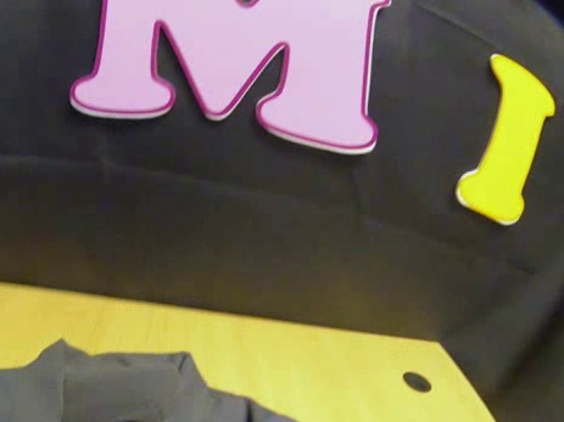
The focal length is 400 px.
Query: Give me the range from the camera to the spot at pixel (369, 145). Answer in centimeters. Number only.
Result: 50.6
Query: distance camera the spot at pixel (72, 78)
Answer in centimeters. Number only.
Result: 37.8
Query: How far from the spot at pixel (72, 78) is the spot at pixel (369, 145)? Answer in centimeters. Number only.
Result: 36.4
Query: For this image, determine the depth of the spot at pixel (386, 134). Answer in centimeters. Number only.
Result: 50.5
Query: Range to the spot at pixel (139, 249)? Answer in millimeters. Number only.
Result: 506
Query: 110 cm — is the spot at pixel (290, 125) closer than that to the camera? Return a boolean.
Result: true
